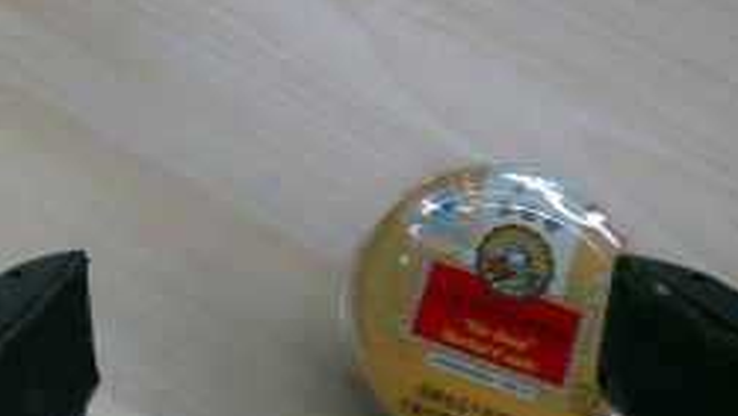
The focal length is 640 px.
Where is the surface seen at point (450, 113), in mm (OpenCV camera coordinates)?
(22, -26, 185)

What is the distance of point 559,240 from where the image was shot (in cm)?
15.4

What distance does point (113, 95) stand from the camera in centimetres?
17.1

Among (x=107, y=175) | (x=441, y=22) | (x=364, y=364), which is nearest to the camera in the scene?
(x=364, y=364)

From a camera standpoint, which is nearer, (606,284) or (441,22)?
(606,284)

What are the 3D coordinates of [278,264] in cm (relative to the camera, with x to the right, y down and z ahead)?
(-2.4, 1.5, 16.7)

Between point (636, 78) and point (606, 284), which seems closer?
point (606, 284)

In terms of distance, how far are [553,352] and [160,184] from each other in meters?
0.11

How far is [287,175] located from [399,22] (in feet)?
0.18

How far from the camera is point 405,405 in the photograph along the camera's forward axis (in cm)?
14.0

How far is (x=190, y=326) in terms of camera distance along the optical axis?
16.0 centimetres

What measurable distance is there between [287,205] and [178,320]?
42mm

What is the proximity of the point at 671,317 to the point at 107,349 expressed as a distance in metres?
0.13

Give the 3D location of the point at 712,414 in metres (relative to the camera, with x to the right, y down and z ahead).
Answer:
(0.039, 0.024, 0.078)

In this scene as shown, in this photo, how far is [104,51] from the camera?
0.571 feet

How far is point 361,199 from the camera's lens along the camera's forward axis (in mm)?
175

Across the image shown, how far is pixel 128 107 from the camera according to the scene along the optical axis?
171 mm

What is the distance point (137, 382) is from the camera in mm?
154

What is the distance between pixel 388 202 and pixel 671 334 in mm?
98

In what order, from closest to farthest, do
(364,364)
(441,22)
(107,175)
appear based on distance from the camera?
(364,364)
(107,175)
(441,22)

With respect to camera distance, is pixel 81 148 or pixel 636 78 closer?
pixel 81 148

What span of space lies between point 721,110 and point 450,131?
79 millimetres

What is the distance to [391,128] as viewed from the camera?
0.18 meters
